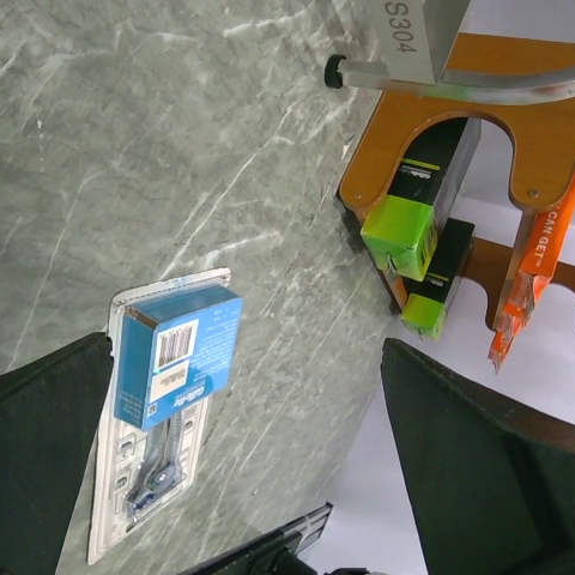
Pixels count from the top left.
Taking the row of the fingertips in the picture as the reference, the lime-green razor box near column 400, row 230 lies above it.
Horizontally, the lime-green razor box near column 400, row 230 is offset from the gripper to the right.
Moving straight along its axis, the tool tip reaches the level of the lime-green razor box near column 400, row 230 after 23.5 centimeters.
